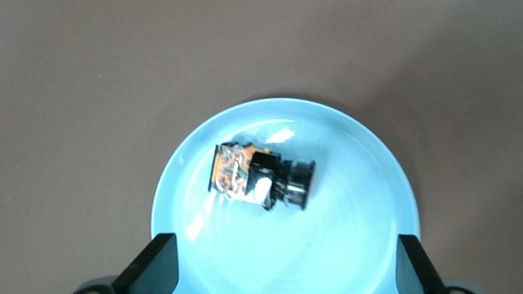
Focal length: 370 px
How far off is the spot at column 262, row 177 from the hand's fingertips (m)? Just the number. 0.083
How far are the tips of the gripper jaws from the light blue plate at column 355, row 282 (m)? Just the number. 0.122
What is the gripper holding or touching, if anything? The gripper does not appear to be holding anything.
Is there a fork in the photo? No, there isn't a fork.
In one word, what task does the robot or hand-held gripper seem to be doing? Grasping
